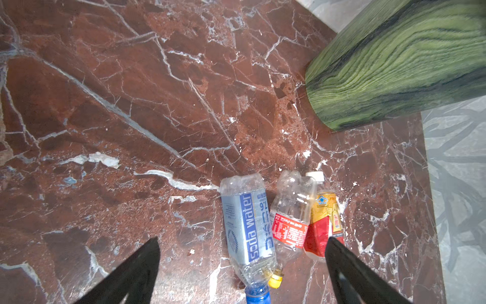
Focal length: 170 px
Which lateral direction increases the gripper's distance from the red label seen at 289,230?
left
is the blue-labelled bottle within 20 cm of the gripper fingertips, measured straight-line? (yes/no)
Yes.
Would reaching the yellow cap seen at 276,280 require the gripper fingertips to move farther than 50 cm in a straight line? (yes/no)
No.
Where is the yellow cap seen at 276,280 vertically in the frame compared to the red label, up or down?
down
Along the gripper's pointing axis, does a displacement of 30 cm bring the fingertips beyond the plane level with the red label? (yes/no)
Yes.
